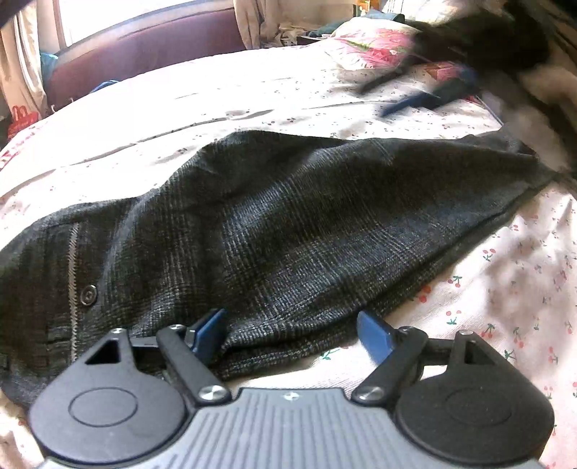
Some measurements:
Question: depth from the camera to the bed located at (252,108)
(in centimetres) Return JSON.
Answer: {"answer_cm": 39.2}

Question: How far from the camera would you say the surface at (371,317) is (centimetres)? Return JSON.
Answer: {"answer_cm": 12.0}

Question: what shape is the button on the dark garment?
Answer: it's round.

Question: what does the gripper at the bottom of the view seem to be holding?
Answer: it doesn't seem to be holding anything, its jaws are open right by the dark fabric.

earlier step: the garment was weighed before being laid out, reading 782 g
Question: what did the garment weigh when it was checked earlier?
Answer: 782 g

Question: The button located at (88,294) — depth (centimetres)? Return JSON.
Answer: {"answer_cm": 14.2}

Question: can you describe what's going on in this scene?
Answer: a dark grey garment that looks like a pair of pants is lying folded over on a bed with a white floral sheet. a black gripper with blue tips is at the bottom of the view, and another blurry black device with a blue tip reaches in from the upper right. there's a curtain and a purplish panel in the background.

